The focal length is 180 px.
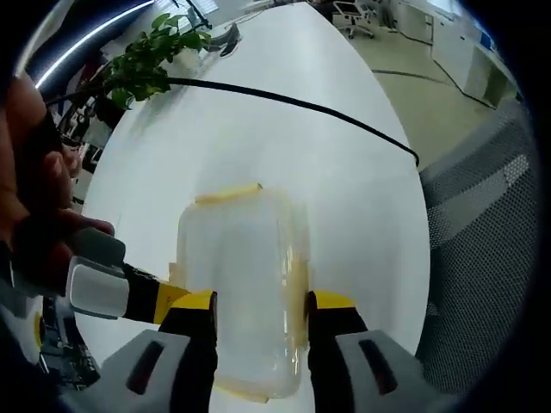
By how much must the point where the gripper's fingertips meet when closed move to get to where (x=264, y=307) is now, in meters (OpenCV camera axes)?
(-0.005, 0.057, 0.051)

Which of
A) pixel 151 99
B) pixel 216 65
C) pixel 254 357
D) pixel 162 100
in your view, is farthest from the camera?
pixel 151 99

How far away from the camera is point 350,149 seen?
0.203m

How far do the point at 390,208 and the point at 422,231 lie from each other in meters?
0.047

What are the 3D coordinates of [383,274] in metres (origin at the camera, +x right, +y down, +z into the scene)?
(0.112, 0.067, 0.149)

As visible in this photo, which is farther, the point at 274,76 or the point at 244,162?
the point at 274,76

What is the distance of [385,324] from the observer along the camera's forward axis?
0.423ft

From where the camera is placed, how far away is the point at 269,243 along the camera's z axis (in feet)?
0.649

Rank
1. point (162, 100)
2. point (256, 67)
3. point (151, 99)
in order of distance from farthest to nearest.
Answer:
point (151, 99), point (162, 100), point (256, 67)

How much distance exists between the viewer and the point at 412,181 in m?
0.165

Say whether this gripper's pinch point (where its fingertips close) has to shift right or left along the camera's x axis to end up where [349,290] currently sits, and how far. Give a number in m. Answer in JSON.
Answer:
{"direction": "right", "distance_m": 0.079}

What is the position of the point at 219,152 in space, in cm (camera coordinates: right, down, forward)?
(-8.3, -8.7, 27.2)

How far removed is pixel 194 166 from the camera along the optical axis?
0.281 m

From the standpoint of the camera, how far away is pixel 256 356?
0.157 metres

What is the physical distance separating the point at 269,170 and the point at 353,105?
16.6 cm

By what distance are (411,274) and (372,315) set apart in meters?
0.059

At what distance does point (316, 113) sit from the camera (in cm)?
23.8

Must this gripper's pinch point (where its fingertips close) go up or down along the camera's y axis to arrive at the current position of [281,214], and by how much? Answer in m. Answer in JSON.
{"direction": "up", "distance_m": 0.043}

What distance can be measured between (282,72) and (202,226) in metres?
0.335

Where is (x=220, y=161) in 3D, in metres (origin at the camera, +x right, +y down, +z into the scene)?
(-0.077, -0.071, 0.264)

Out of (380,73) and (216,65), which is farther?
(380,73)

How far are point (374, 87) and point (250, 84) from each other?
0.798 feet

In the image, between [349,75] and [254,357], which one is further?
[349,75]

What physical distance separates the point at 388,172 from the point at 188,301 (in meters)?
0.226

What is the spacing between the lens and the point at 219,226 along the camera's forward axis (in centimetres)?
22.6

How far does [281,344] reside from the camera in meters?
0.155

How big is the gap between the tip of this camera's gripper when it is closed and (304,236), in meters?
0.077
